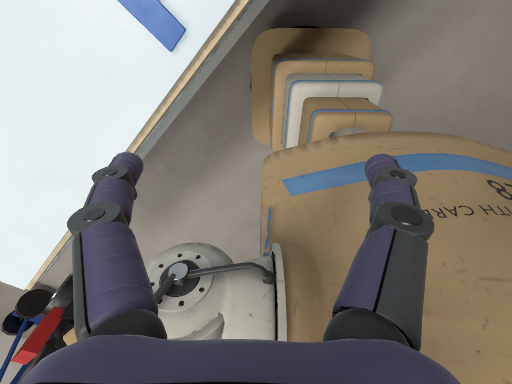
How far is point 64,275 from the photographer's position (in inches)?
88.25

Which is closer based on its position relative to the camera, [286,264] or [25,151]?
[286,264]

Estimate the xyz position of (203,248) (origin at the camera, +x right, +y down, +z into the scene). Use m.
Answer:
(-0.050, 0.054, 0.214)

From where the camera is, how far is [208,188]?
160.3 cm

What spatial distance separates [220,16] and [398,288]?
1.588ft

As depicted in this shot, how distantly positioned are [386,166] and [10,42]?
0.665 meters

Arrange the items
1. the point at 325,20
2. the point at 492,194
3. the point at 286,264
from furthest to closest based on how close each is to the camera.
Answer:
the point at 325,20, the point at 492,194, the point at 286,264

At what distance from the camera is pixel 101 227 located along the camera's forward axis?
78 mm

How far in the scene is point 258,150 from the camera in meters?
1.426

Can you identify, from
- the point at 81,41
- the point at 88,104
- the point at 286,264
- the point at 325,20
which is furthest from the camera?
the point at 325,20

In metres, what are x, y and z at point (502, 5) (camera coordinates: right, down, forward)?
(1.100, -0.832, 1.002)

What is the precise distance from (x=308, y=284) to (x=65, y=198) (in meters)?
0.742

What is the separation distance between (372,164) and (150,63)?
47.6 centimetres

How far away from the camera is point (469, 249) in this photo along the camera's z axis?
18.8 cm

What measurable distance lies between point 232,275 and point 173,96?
43.7 cm

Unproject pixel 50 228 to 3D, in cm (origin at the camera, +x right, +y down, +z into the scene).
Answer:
(-64.7, 11.5, 70.8)

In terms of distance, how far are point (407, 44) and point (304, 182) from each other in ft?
4.141

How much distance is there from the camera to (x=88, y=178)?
1.957ft

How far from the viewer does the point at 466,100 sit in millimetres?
1237

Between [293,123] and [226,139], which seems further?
[226,139]

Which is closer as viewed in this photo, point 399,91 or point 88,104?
point 88,104

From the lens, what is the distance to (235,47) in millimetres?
1106

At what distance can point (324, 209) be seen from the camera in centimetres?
25.2
